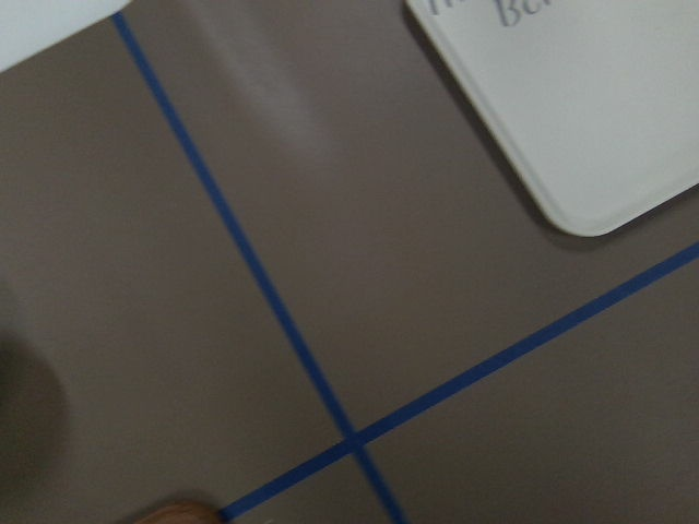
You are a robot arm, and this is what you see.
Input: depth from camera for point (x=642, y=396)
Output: Roughly 36.2 centimetres.
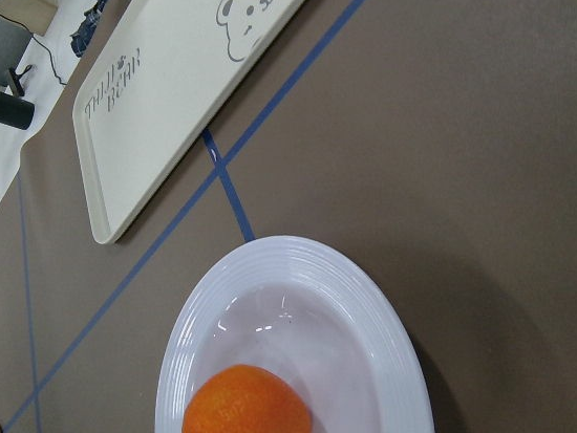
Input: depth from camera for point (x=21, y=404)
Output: Roughly 61.9 centimetres.
